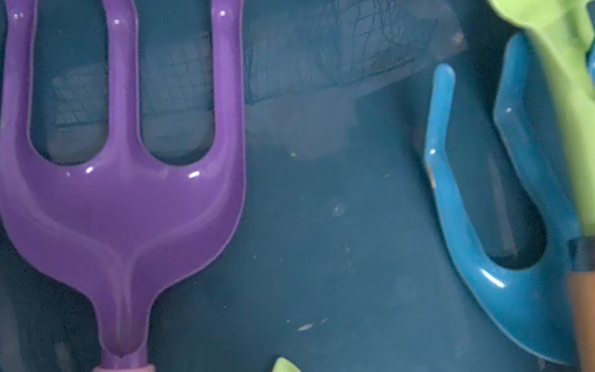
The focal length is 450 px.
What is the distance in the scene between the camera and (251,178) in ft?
0.444

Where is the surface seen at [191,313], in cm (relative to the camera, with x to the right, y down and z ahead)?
(-3.1, 3.5, 12.5)

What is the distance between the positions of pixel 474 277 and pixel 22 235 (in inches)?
5.22

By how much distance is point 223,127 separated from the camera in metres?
0.131

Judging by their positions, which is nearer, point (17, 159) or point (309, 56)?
point (17, 159)

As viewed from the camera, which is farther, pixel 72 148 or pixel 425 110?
pixel 425 110

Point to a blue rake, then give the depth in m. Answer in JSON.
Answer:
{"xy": [520, 304], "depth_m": 0.144}

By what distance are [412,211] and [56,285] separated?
108 millimetres

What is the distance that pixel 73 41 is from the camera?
0.128 metres

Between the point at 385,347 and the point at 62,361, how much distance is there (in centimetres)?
9.7

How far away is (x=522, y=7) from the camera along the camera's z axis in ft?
0.439

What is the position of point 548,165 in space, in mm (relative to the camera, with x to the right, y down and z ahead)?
(73, -4, 153)

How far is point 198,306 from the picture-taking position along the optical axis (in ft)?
0.414

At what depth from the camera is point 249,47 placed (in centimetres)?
14.0

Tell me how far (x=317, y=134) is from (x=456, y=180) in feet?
0.144

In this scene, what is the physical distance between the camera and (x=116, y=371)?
0.097 meters

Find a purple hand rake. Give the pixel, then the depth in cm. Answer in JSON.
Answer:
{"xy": [121, 148], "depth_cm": 12.3}

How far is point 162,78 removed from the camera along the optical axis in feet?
0.433
